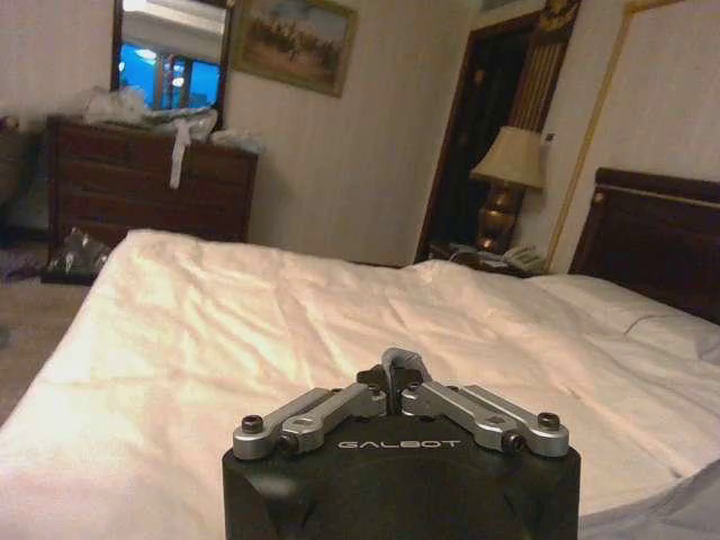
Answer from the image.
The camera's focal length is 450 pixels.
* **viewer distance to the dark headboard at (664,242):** 75.6 in
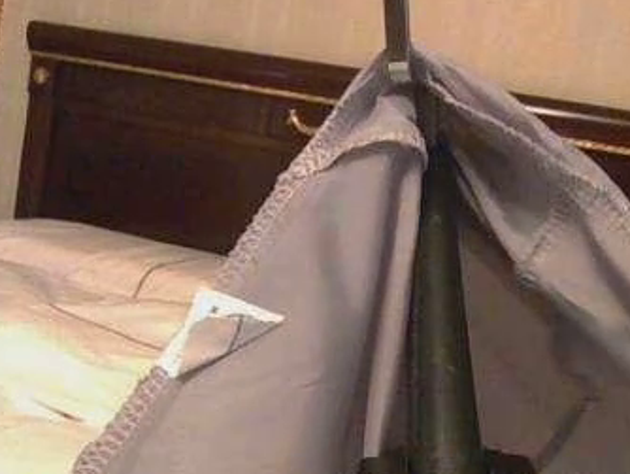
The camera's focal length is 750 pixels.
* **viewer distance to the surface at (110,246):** 71.9 in
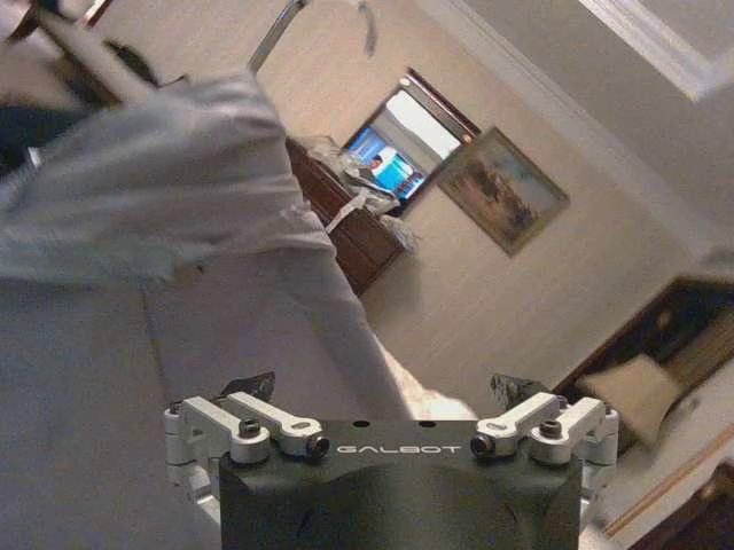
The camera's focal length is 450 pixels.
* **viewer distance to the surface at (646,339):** 128.4 in
